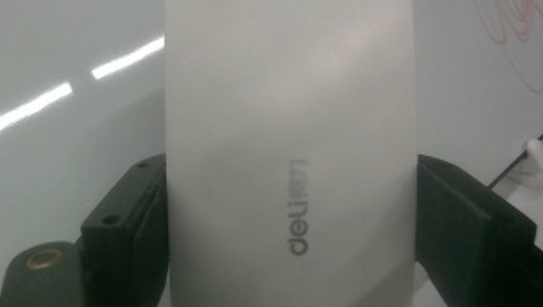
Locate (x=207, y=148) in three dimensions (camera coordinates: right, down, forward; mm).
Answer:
(-15, -1, 87)

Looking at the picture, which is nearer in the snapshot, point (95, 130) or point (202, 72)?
point (202, 72)

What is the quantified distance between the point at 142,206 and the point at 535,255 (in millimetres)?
72

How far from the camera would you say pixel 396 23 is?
93 mm

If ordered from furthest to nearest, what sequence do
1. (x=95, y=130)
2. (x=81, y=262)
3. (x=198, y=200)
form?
(x=95, y=130)
(x=198, y=200)
(x=81, y=262)

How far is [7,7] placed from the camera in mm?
133

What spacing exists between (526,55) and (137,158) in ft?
0.870

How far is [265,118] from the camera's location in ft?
0.287

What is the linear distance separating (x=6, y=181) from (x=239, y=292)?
98mm

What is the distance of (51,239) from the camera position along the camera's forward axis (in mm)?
134

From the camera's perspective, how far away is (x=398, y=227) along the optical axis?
0.092 meters

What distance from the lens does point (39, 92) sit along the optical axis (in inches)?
5.35

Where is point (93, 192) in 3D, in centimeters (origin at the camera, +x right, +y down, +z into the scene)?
(-6.8, 1.5, 14.1)

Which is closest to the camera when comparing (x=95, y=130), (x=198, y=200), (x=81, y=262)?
(x=81, y=262)

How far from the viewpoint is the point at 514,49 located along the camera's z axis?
26.1cm

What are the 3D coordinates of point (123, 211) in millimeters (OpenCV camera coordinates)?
(-28, 11, 70)

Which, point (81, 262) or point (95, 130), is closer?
point (81, 262)

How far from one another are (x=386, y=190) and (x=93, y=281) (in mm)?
65

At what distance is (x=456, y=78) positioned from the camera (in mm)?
233

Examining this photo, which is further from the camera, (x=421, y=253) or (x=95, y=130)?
(x=95, y=130)

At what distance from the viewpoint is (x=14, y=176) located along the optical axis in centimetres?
13.1

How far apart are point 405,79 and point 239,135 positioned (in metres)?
0.042
